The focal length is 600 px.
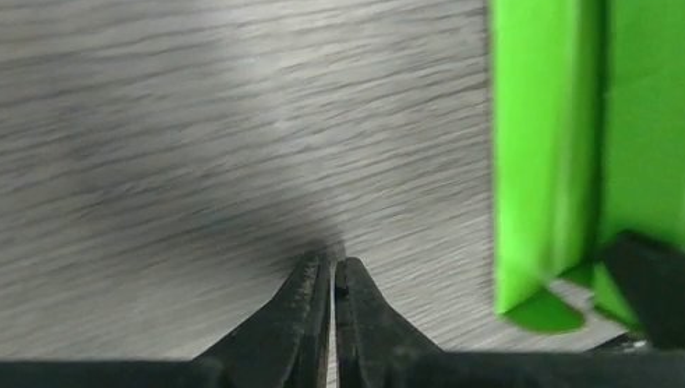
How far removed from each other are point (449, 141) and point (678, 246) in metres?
0.07

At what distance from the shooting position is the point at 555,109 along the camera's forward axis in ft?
0.53

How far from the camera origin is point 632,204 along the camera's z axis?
0.537 feet

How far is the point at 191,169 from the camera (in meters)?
0.12

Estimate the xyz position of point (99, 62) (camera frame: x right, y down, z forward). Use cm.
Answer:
(-4.3, -2.3, 10.6)

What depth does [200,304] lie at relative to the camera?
0.14 metres

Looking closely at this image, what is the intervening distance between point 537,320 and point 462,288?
33 mm

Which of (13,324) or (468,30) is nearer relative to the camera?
(13,324)

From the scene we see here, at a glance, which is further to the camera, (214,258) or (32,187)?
(214,258)

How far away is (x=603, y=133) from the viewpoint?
16.9cm

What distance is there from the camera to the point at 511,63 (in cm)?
14.9

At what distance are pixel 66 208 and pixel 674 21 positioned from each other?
13.3 centimetres

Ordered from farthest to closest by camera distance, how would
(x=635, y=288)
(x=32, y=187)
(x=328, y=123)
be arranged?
(x=635, y=288) → (x=328, y=123) → (x=32, y=187)

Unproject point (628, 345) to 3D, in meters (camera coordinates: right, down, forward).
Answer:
(0.118, 0.062, 0.248)

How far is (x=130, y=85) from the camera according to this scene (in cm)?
11.1

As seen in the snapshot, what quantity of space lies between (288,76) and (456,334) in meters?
0.11

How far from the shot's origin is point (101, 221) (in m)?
0.12

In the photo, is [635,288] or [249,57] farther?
[635,288]

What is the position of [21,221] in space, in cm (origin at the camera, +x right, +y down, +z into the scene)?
(-6.0, 0.5, 11.2)

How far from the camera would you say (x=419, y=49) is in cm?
13.7

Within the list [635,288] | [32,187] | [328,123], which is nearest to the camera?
[32,187]

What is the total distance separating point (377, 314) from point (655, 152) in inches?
3.74

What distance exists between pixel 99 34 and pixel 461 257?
0.375 feet
